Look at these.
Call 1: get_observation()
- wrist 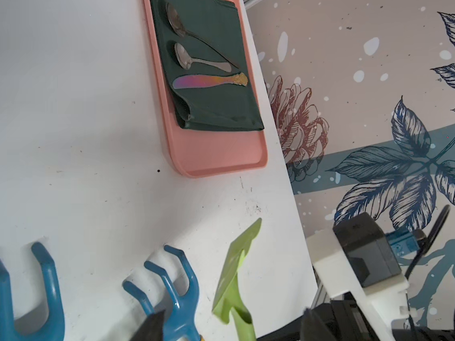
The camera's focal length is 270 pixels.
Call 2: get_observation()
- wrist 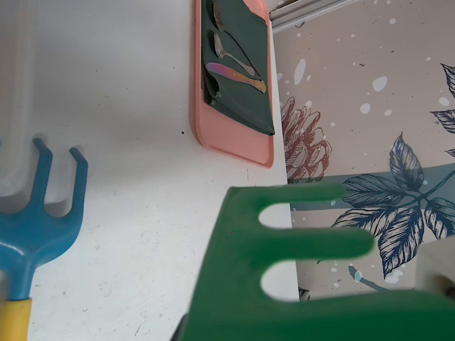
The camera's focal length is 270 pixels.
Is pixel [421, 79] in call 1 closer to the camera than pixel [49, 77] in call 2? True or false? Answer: False
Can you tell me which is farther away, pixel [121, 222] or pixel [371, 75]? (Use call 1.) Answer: pixel [371, 75]
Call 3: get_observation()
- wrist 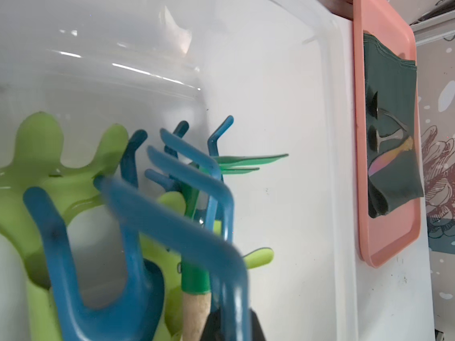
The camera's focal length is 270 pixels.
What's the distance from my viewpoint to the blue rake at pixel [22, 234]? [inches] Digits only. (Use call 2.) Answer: 7.4
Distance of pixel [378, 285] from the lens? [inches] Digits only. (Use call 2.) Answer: 26.9
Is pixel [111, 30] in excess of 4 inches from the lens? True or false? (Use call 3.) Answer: True
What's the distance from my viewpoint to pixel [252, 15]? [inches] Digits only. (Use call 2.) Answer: 22.3
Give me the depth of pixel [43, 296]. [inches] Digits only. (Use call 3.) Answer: 4.1
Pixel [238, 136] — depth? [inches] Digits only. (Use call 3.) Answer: 8.6
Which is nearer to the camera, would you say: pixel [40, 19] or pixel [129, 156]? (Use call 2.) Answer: pixel [40, 19]
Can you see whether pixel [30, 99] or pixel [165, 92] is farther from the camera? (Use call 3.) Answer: pixel [165, 92]
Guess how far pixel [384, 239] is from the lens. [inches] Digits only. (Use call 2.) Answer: 26.3
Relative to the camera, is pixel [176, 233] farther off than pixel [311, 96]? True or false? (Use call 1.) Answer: False
